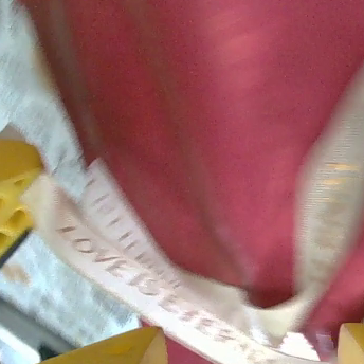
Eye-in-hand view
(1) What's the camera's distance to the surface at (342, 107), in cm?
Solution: 14.1 centimeters
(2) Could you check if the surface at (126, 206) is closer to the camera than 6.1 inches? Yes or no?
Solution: no
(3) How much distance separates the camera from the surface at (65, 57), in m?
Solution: 0.267 meters
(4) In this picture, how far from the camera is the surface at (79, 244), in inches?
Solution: 7.3 inches
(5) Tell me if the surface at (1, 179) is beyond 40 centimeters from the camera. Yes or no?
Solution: no
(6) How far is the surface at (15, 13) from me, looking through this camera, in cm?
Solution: 29.6 centimeters
